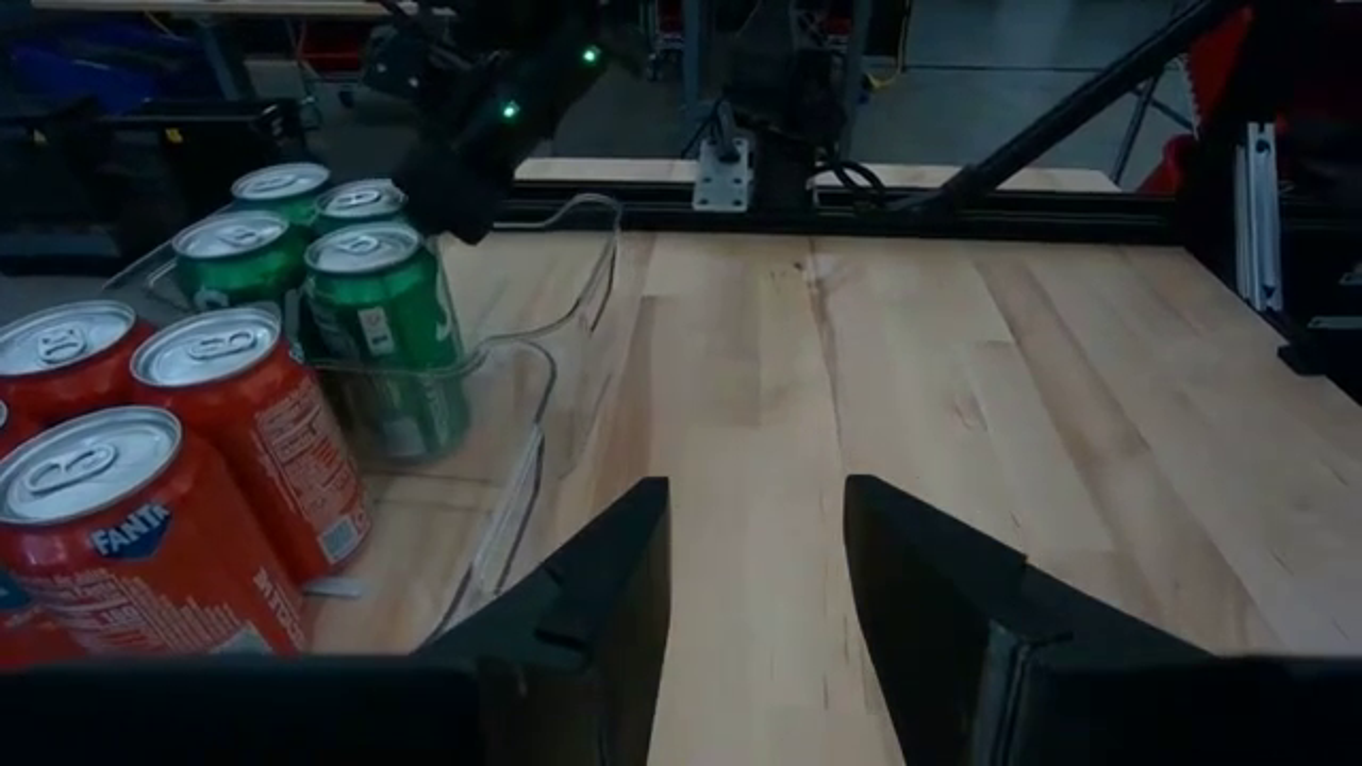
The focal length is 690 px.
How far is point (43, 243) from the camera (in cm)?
224.5
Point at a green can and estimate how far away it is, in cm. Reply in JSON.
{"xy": [375, 288], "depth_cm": 32.9}
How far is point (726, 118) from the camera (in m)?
0.63
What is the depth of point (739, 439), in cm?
41.4
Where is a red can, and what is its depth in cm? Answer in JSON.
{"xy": [220, 373], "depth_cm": 26.6}
